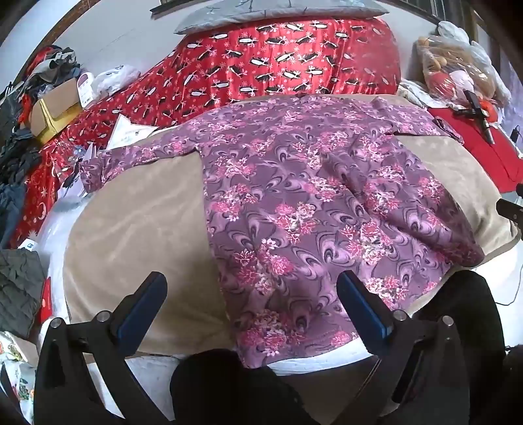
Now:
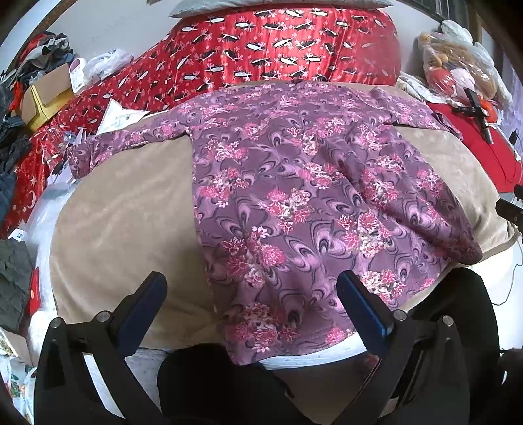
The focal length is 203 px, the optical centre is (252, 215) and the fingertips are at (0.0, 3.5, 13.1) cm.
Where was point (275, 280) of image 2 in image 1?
[284, 287]
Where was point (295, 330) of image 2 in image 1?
[303, 334]
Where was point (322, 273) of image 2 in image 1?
[328, 281]
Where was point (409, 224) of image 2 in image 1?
[410, 231]
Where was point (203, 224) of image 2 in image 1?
[215, 237]
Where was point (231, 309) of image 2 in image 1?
[242, 316]
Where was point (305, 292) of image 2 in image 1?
[312, 298]
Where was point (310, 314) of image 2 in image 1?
[316, 319]
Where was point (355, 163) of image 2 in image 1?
[357, 176]
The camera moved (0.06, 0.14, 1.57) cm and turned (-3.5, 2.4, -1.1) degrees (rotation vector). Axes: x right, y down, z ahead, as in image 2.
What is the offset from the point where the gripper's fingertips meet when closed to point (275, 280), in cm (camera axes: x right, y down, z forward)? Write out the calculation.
Same point in image 1: (284, 287)
Lens distortion: small
Without the rotation = (284, 287) rotated by (3.5, -2.4, 1.1) degrees = (274, 273)
Disparity in y = 273 − 280 = -7 px, too small to triangulate
Depth ≈ 18.3 cm
Right of the camera ≈ 2.2 cm
Down from the camera ≈ 6.1 cm
Offset = (right, down, depth) − fingertips = (2.2, 6.1, 18.3) − (0.0, 3.5, 13.1) = (2.2, 2.6, 5.2) cm
Between the fingers? no
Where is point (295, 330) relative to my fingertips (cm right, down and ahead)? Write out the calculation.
Same point in image 1: (303, 334)
Lens distortion: too large to triangulate
Depth ≈ 15.5 cm
Right of the camera ≈ 3.8 cm
Down from the camera ≈ 10.2 cm
Offset = (right, down, depth) − fingertips = (3.8, 10.2, 15.5) − (0.0, 3.5, 13.1) = (3.8, 6.7, 2.4) cm
Between the fingers? no
